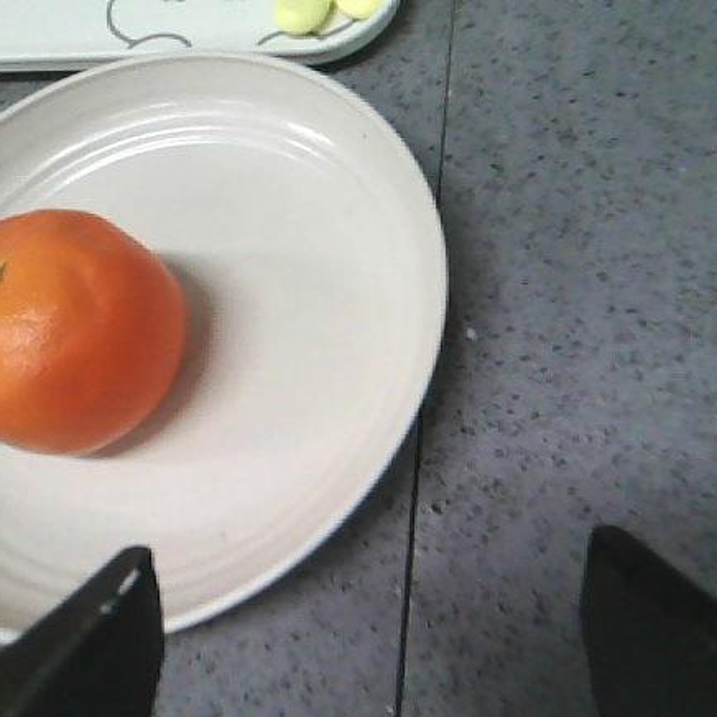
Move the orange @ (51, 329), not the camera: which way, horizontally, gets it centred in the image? right
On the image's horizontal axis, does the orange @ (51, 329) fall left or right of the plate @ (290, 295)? left
